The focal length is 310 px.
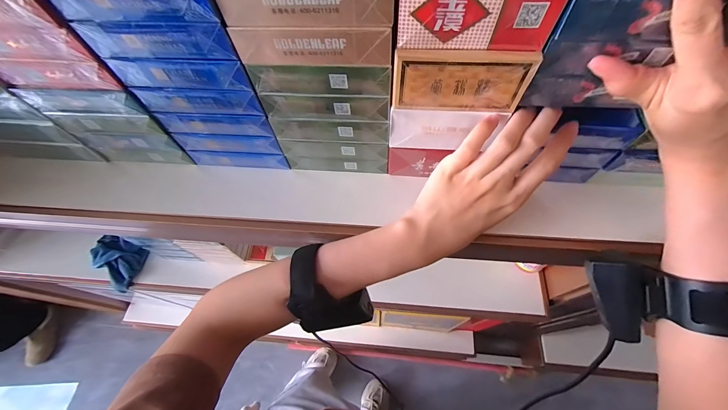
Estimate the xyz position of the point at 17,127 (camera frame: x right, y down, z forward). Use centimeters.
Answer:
(-33.9, -7.6, 30.2)

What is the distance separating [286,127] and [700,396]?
1.180ft

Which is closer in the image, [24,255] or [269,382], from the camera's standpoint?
[24,255]

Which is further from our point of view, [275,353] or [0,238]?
[275,353]

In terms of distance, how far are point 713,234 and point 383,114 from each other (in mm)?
235

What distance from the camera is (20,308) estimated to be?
111.8cm

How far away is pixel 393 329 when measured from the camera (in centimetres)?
115.2

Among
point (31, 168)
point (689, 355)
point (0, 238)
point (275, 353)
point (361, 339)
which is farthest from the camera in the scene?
point (275, 353)

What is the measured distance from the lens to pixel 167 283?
750 mm

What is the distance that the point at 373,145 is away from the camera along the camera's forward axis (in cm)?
27.8

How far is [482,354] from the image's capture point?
4.108ft

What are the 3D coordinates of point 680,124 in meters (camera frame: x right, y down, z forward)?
(0.185, -0.047, 0.180)

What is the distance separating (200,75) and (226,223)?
139mm

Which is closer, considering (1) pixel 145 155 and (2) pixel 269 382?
(1) pixel 145 155

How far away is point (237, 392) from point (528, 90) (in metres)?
1.46

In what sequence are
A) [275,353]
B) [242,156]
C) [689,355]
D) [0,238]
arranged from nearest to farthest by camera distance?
[689,355]
[242,156]
[0,238]
[275,353]

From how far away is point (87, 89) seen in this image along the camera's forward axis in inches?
9.51

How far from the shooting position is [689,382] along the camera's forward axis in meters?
0.21

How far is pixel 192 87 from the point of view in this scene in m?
0.23

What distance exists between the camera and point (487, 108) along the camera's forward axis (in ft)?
0.75

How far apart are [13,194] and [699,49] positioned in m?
0.67

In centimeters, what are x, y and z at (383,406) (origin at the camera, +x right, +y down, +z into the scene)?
(7.2, 73.9, 112.9)

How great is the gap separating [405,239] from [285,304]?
11.3cm
